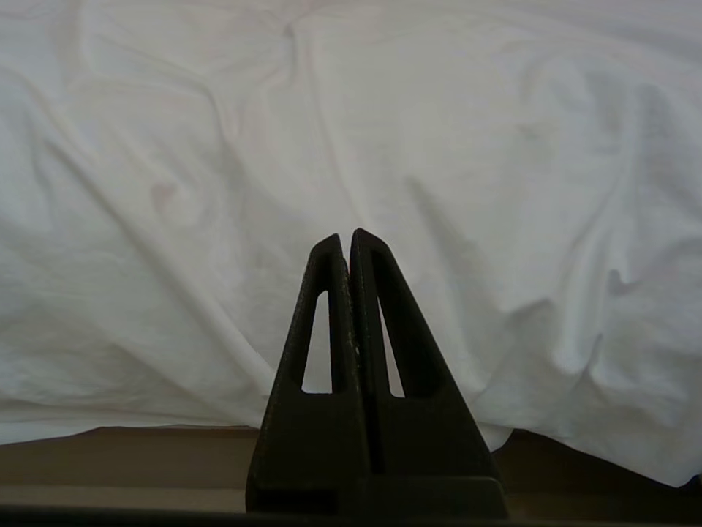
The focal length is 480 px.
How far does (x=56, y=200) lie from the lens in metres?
0.293

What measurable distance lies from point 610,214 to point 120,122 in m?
0.341

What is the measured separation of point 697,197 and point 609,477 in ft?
1.755

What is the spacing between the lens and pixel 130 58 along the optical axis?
39.8 cm

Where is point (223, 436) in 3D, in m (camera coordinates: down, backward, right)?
(0.221, -0.593, -0.164)

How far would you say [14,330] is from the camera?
0.323 meters

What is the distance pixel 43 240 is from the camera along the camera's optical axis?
295 mm

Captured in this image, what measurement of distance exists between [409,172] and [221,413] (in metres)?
0.233

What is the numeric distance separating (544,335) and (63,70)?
0.416m

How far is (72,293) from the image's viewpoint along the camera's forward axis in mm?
302

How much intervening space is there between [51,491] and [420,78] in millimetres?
776

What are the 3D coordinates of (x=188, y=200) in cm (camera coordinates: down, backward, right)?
(-4.3, -31.9, -11.2)

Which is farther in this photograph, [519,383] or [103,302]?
[519,383]

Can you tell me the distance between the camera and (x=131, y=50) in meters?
0.410

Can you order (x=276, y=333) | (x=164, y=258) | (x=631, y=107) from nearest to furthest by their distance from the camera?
(x=164, y=258) → (x=276, y=333) → (x=631, y=107)

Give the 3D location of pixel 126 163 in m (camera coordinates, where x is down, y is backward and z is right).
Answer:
(-0.066, -0.301, -0.148)

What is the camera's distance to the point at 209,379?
341 mm

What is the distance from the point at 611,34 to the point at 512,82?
0.195 meters

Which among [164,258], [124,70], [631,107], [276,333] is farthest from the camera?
[124,70]

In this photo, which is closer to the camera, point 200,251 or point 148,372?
point 200,251

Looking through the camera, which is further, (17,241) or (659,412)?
(659,412)

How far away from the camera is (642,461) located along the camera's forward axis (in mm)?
354

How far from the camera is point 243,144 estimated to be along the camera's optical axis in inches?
12.52
